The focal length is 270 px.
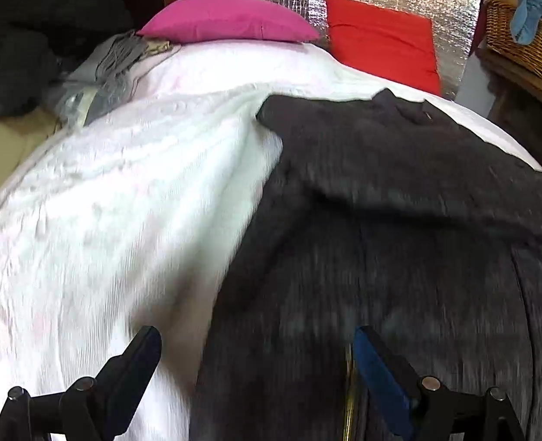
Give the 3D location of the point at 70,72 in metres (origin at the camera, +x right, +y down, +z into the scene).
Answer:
(-0.389, -0.320, 0.360)

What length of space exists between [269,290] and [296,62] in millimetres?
537

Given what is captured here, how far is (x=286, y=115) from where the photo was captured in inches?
10.75

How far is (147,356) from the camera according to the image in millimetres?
86

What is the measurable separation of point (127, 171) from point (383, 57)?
0.81 meters

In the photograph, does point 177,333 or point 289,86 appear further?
point 289,86

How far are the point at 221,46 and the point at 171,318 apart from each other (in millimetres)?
593

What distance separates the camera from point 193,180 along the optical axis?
0.24 metres

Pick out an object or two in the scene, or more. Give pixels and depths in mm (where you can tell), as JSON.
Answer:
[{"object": "wicker basket", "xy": [531, 49]}, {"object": "large black jacket", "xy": [407, 235]}, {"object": "white bedspread", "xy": [104, 227], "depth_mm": 223}, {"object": "pink pillow", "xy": [230, 18]}, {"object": "red pillow", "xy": [381, 40]}]

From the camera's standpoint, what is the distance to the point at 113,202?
0.24m

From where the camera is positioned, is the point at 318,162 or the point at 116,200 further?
the point at 116,200

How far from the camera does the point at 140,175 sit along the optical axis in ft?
0.87

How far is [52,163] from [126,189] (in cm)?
25.0

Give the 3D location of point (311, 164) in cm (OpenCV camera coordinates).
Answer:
(3.0, -4.2, 19.5)

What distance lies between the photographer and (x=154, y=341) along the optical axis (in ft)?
0.31

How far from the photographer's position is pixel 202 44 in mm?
517

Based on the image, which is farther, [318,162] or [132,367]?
[318,162]

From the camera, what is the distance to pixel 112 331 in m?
0.15
